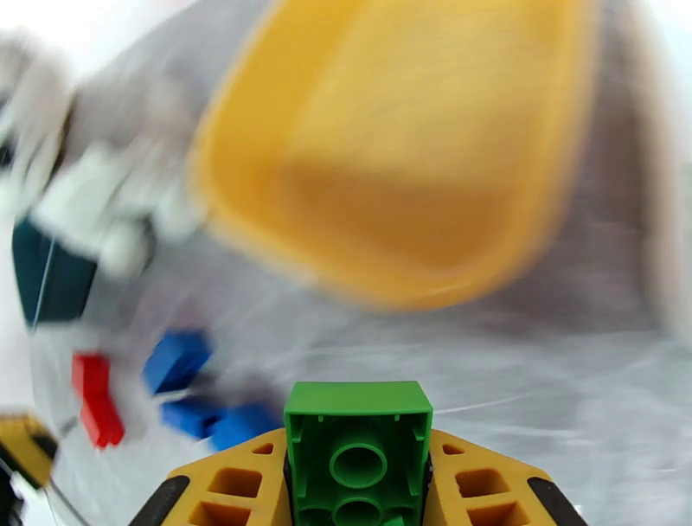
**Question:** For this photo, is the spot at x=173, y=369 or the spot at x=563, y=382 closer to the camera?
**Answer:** spot at x=563, y=382

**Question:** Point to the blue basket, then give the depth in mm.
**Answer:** Not found.

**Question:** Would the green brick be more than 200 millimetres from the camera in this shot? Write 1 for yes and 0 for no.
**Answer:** 0

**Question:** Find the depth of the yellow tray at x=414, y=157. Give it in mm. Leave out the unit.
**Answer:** 186

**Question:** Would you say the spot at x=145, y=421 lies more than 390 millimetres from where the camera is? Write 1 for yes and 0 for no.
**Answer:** 0

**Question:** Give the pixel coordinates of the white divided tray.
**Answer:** No white divided tray in this image.

